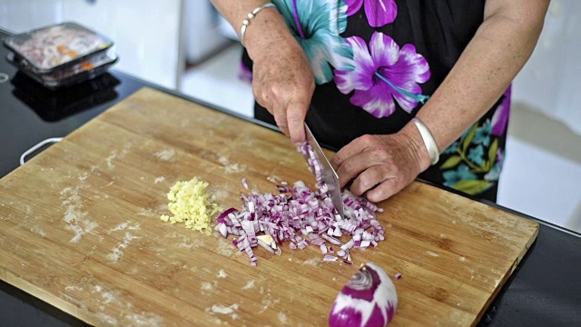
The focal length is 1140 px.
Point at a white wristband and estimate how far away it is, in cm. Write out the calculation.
Position in the image: (428, 141)
Edge pixels: (418, 118), (437, 163)
Apparent span = √((437 - 418)² + (163 - 118)²) = 49 px
Actual span ≈ 5.9 cm
Distance = focal length · actual span / apparent span = 1140 · 5.9 / 49 = 137.3 cm
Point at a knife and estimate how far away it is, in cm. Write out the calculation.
Position in the image: (327, 173)
Edge pixels: (306, 123), (343, 216)
Apparent span = √((343 - 306)² + (216 - 123)²) = 100 px
Actual span ≈ 11.7 cm
Distance = focal length · actual span / apparent span = 1140 · 11.7 / 100 = 133.4 cm
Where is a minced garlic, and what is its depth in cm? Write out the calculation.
Position in the image: (192, 205)
Edge pixels: (175, 183), (211, 232)
Apparent span = √((211 - 175)² + (232 - 183)²) = 61 px
Actual span ≈ 6.9 cm
Distance = focal length · actual span / apparent span = 1140 · 6.9 / 61 = 129.0 cm
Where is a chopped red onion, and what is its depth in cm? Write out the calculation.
Position in the image: (301, 217)
Edge pixels: (218, 217), (378, 221)
Apparent span = √((378 - 218)² + (221 - 217)²) = 160 px
Actual span ≈ 18.4 cm
Distance = focal length · actual span / apparent span = 1140 · 18.4 / 160 = 131.1 cm
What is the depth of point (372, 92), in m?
1.478
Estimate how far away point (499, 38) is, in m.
1.384
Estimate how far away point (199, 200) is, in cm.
131.6
